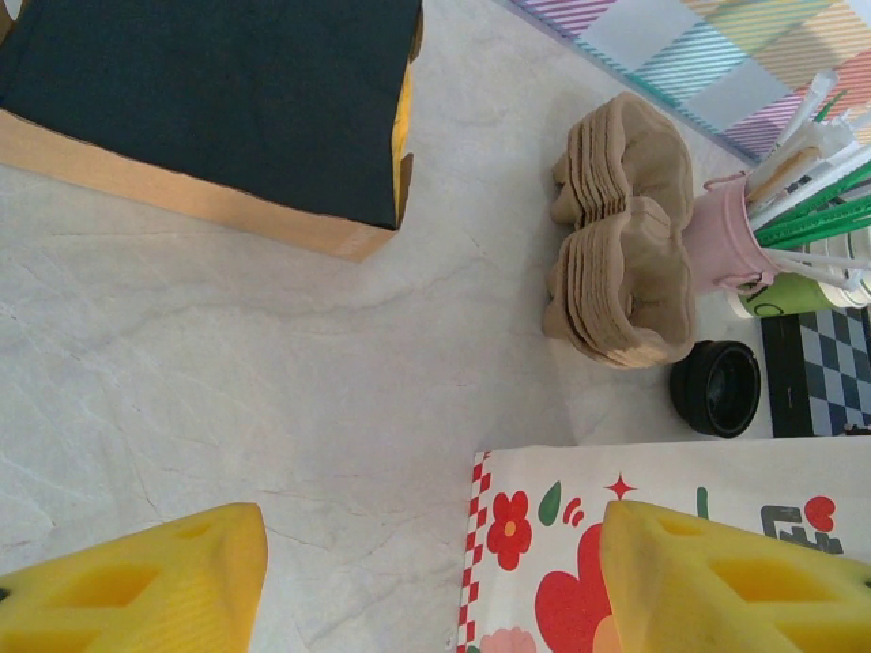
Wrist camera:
Teleop check — nudging the hand 8 cm forward, would it still be short of the white flower-printed paper bag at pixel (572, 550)? yes
Teleop check — nudging the hand 20 cm forward, would it still be short of the dark box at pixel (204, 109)? yes
Self-check: in my camera frame, up or down to aim at the dark box? up
How much left-right adjustment before the fingers are lined up with the white flower-printed paper bag? right: 7.6 cm
How far do you have to raise or lower the gripper, in its own frame, to point straight at the white flower-printed paper bag? down: 15.5 cm
Is it a move to the right to line the TCP up with the dark box? no
